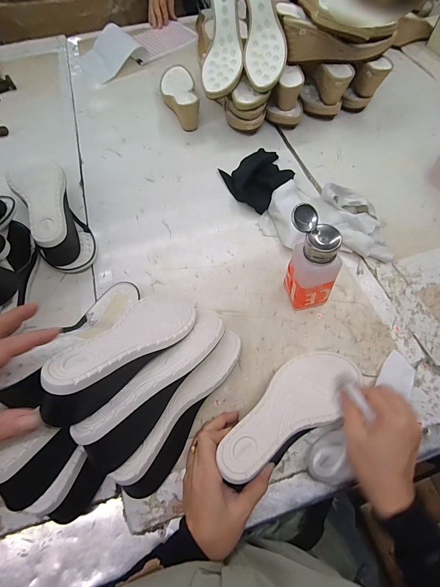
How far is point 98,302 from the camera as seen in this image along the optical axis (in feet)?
1.494

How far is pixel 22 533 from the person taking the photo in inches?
13.32

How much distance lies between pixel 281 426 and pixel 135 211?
1.437 ft

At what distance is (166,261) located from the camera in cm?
49.3

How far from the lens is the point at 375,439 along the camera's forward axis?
0.294 metres

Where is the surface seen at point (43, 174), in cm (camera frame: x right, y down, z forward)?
(-30.2, -20.3, 49.5)

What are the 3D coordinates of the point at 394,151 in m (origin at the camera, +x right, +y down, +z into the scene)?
(0.351, -0.287, 0.585)

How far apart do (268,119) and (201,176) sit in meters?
0.212

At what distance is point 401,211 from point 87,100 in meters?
0.756

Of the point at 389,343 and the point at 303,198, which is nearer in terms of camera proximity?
the point at 389,343

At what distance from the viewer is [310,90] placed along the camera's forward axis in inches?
25.98

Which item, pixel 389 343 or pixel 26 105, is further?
pixel 26 105

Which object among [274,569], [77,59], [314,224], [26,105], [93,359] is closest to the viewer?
[274,569]

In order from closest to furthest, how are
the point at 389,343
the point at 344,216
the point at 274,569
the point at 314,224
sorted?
the point at 274,569 < the point at 314,224 < the point at 389,343 < the point at 344,216

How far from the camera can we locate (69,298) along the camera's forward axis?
18.44 inches

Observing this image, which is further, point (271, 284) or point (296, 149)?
point (296, 149)

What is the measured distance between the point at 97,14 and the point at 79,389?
1.194 metres

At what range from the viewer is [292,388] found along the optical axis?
0.359m

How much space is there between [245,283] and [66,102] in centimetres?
66.9

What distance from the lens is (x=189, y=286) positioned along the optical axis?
47.0cm

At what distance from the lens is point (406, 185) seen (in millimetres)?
544

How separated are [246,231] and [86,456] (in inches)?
15.83

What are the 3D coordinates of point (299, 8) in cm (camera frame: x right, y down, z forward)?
(16.0, -57.4, 58.5)
